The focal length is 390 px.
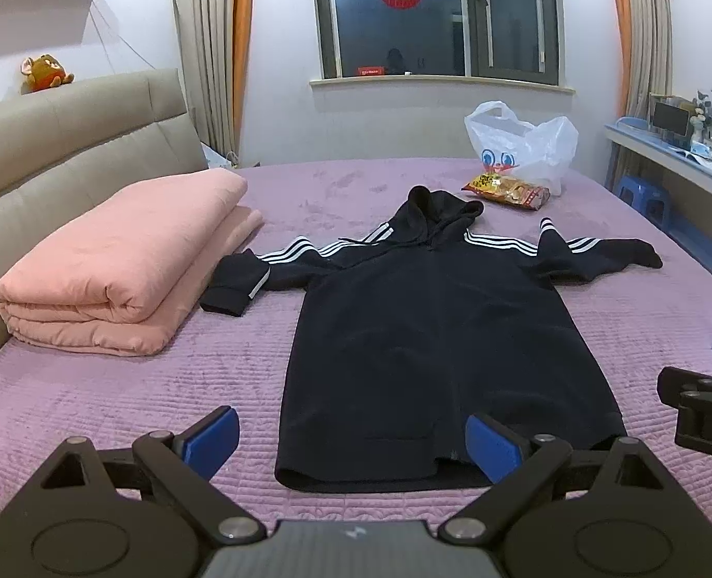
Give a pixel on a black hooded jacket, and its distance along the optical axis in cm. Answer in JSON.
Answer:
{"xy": [438, 347], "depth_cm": 58.9}

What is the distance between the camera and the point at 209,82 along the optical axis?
1.991 metres

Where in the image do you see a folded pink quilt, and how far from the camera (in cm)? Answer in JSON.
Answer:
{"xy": [122, 270], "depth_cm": 61.6}

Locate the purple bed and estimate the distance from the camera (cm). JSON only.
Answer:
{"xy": [112, 410], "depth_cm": 51.9}

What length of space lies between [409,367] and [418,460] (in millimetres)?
161

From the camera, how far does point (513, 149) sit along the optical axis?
4.338 ft

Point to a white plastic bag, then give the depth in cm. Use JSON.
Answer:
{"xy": [521, 145], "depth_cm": 132.7}

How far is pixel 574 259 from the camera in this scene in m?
0.737

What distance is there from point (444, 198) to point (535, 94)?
162.0 cm

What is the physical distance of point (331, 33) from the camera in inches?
79.11

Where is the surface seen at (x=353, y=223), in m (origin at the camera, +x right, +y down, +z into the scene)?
(-0.007, -0.182, 1.074)

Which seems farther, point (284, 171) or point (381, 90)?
point (381, 90)

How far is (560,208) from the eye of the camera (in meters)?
1.146

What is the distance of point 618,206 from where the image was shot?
1.205m

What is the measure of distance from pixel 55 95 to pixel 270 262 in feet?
3.243

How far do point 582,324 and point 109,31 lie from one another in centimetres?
209.4

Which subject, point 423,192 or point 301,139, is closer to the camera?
point 423,192

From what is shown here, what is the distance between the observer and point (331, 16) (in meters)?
1.954

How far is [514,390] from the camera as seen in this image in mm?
484

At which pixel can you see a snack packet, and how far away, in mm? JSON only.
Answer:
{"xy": [505, 192], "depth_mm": 1126}

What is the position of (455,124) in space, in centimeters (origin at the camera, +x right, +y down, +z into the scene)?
(60.2, -101.9, 218.4)

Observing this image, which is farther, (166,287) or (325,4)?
(325,4)
